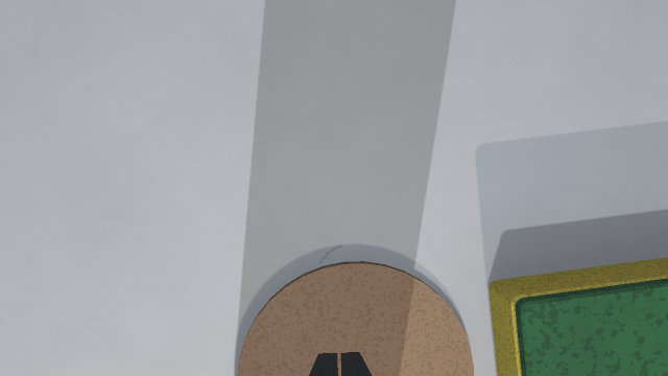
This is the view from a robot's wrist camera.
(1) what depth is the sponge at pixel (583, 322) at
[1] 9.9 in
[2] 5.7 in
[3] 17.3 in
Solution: 2
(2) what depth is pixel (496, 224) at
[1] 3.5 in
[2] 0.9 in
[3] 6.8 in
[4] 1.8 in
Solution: 3
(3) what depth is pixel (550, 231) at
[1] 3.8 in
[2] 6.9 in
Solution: 2
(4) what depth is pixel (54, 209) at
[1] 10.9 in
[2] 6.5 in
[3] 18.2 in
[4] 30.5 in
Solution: 2
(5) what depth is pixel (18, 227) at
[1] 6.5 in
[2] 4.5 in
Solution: 1
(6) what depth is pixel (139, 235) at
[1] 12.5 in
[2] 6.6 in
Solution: 2
